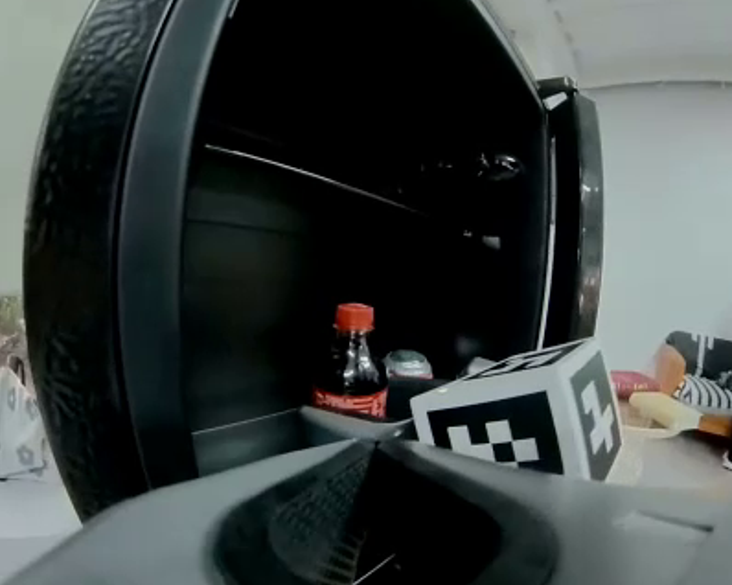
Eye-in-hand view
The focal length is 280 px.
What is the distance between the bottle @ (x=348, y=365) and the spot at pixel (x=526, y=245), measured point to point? 0.234 metres.
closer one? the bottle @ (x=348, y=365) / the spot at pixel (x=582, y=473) The spot at pixel (x=582, y=473).
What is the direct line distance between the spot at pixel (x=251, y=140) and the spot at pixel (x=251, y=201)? 0.087 metres.
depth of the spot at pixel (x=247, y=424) 0.362 metres.
